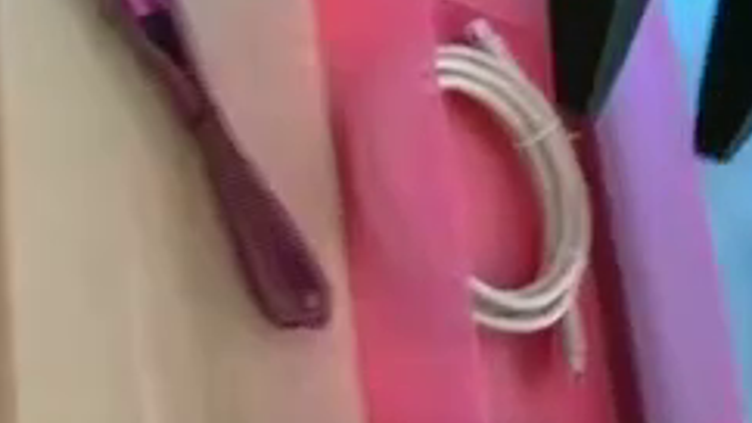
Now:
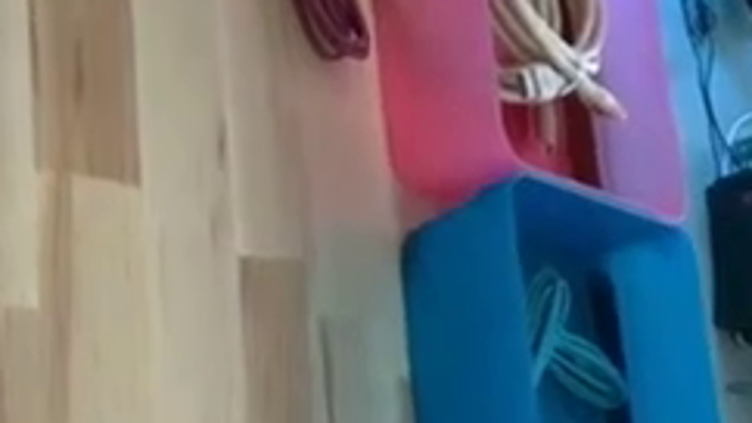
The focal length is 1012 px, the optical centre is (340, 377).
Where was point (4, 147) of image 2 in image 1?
out of view
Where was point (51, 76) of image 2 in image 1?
out of view
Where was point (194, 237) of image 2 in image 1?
out of view
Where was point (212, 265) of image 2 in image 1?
out of view
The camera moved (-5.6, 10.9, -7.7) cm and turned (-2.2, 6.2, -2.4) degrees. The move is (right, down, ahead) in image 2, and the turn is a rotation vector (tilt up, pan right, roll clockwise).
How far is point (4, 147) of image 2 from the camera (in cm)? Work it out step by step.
Match in image 1: out of view, so can't triangulate
Depth ≈ 33.0 cm
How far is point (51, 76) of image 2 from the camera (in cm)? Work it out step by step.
Match in image 1: out of view, so can't triangulate
Depth ≈ 34.8 cm
